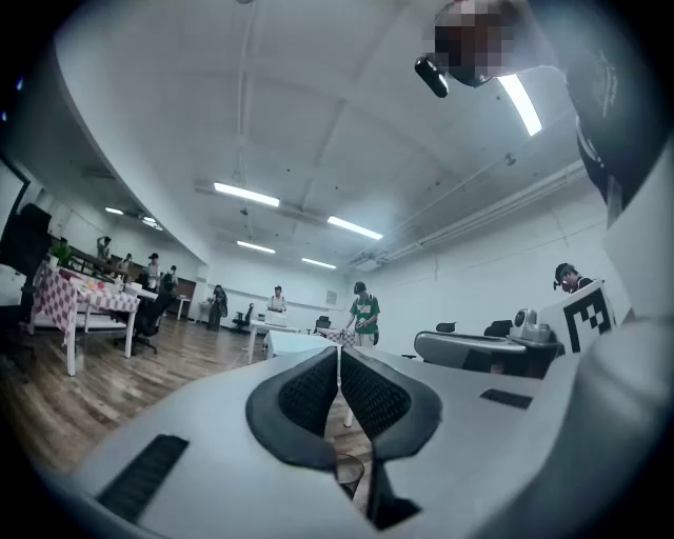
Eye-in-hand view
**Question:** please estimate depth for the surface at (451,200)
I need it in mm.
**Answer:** 2779 mm.

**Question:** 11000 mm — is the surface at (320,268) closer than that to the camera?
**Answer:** Yes.

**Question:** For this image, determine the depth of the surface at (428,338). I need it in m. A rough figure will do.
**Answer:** 0.14 m.

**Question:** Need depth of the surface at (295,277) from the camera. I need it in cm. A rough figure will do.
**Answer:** 628 cm.

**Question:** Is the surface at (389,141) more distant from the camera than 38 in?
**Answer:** Yes.

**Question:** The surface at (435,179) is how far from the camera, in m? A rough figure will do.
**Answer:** 2.67 m.

